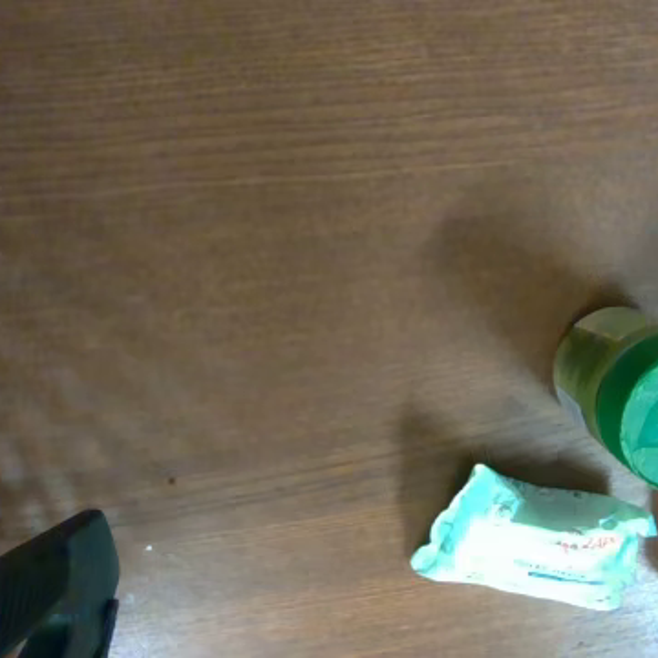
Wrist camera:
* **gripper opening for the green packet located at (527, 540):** 2.2 in
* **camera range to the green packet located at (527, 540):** 11.8 in
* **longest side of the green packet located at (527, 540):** 4.3 in
